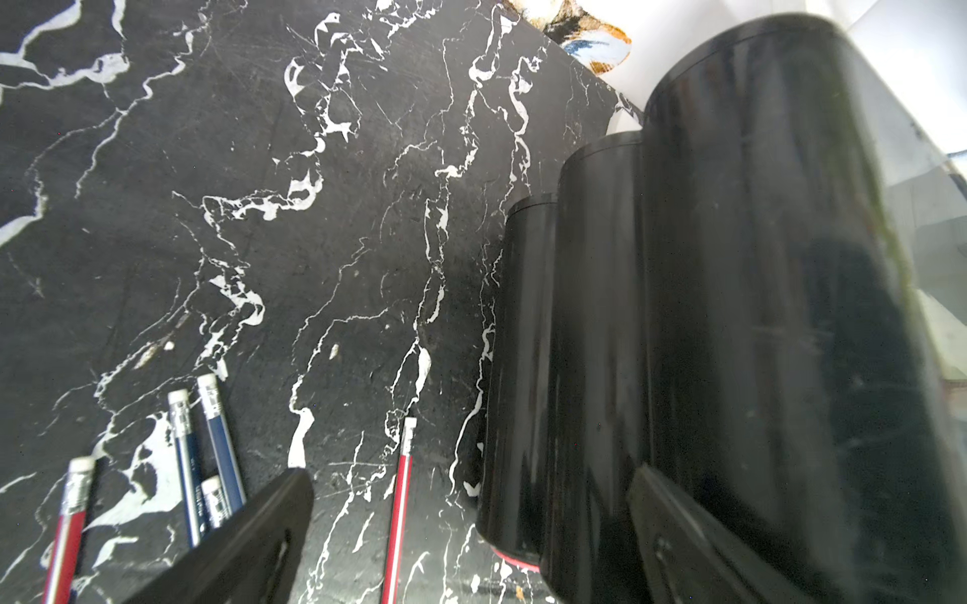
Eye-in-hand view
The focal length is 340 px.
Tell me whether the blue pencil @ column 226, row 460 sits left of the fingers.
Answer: yes
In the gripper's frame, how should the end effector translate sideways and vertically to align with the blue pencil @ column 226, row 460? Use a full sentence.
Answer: The sideways and vertical offset from the gripper's axis to the blue pencil @ column 226, row 460 is 0.11 m left and 0.05 m down.
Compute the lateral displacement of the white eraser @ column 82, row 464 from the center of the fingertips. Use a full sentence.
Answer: To line the gripper up with the white eraser @ column 82, row 464, it needs to move 0.16 m left.
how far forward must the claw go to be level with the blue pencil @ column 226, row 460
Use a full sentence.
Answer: The along-axis distance from the fingertips to the blue pencil @ column 226, row 460 works out to 0.05 m.
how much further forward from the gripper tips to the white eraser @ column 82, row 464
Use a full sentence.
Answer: The axial distance from the jaws to the white eraser @ column 82, row 464 is 0.03 m.
